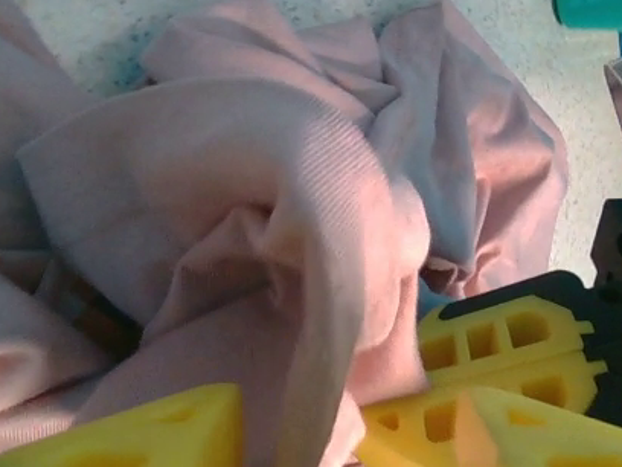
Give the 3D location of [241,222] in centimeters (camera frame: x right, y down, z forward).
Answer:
(-1.3, -0.2, 10.9)

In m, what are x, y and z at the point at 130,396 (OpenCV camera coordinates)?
(-0.037, 0.033, 0.125)

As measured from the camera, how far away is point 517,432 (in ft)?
0.243

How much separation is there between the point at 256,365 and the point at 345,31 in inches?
5.66

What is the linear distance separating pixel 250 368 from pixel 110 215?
0.167 ft

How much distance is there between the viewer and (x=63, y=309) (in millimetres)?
156

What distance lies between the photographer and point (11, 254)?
0.152 meters

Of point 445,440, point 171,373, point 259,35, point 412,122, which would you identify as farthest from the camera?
point 412,122

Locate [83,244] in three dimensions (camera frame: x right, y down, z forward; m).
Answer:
(-0.054, 0.003, 0.143)

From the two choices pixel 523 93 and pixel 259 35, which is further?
pixel 523 93

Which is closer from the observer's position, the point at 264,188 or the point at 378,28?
the point at 264,188

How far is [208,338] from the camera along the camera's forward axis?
4.72 inches

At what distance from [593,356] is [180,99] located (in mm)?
107

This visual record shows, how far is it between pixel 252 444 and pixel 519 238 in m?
0.288

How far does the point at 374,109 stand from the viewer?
0.197 meters

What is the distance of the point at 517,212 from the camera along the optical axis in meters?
0.326

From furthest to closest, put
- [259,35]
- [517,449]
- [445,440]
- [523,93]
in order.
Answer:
1. [523,93]
2. [259,35]
3. [445,440]
4. [517,449]

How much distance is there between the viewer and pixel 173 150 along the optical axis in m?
0.112

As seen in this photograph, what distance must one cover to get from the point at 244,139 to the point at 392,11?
224 mm

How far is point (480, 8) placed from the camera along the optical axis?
0.366 meters

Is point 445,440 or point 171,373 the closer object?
point 171,373

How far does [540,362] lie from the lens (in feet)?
0.459
